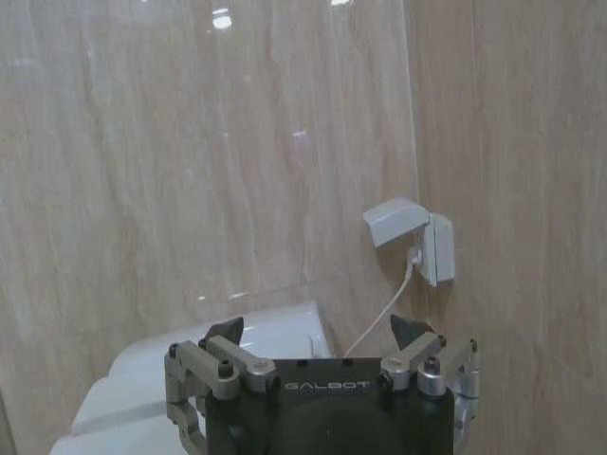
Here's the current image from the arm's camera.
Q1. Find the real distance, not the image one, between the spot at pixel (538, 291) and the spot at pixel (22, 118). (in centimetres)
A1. Around 94.4 cm.

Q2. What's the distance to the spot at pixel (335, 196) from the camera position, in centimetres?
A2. About 68.5 cm from the camera.

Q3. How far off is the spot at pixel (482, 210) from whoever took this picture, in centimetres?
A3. I'd say 47.6 cm.

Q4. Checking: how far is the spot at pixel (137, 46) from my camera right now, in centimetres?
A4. The spot at pixel (137, 46) sits about 63.2 cm away.

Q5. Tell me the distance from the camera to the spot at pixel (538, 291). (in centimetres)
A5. 38.4 cm from the camera.

